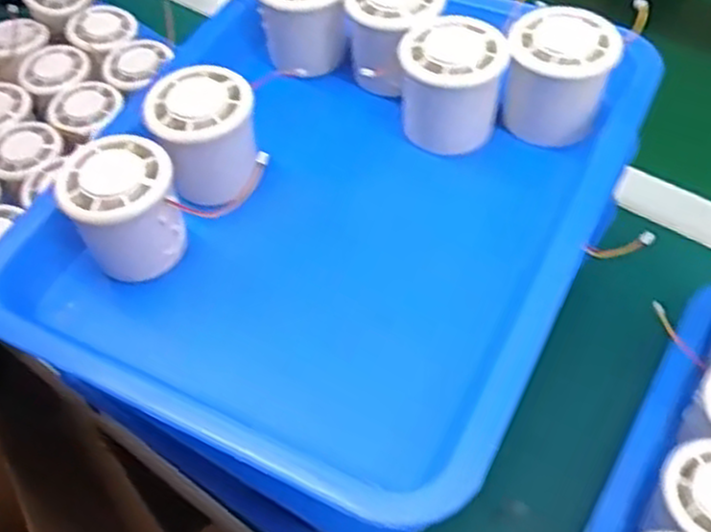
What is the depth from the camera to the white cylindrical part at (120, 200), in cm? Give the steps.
Edges: (121, 134), (121, 282)
True size parallel to the image plane: about 7.8 cm
Size in pixels = 282 - 134 = 148 px
Focal length: about 770 px
Distance from the camera = focal length * true size / size in pixels = 770 * 7.8 / 148 = 40.6 cm
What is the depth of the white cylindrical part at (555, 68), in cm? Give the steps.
Edges: (562, 6), (562, 147)
True size parallel to the image plane: about 7.9 cm
Size in pixels = 147 - 6 = 141 px
Distance from the camera = focal length * true size / size in pixels = 770 * 7.9 / 141 = 43.1 cm
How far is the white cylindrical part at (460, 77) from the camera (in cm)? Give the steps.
Edges: (453, 15), (453, 156)
True size parallel to the image plane: about 8.1 cm
Size in pixels = 156 - 15 = 141 px
Distance from the camera = focal length * true size / size in pixels = 770 * 8.1 / 141 = 44.2 cm
